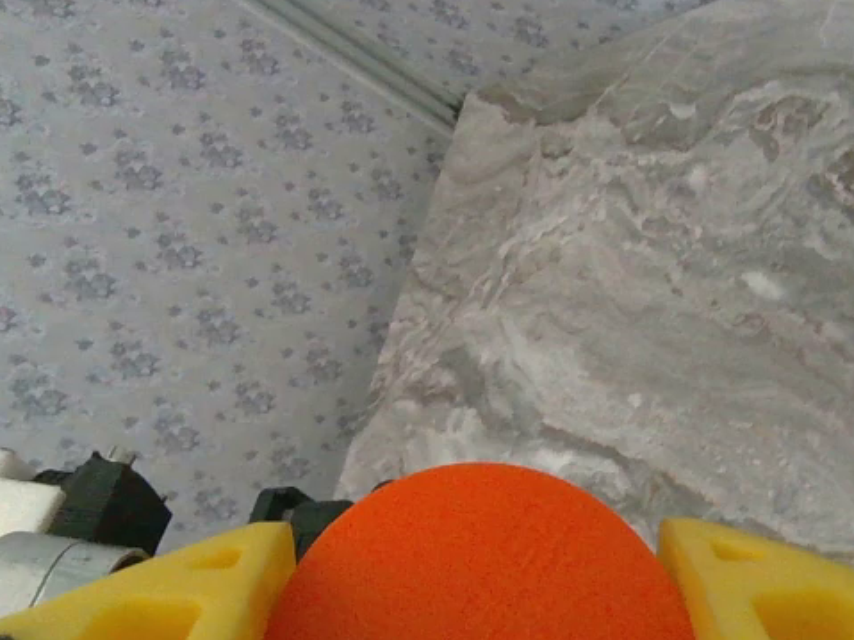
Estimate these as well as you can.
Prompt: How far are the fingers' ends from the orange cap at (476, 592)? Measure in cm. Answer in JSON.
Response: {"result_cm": 1.6}

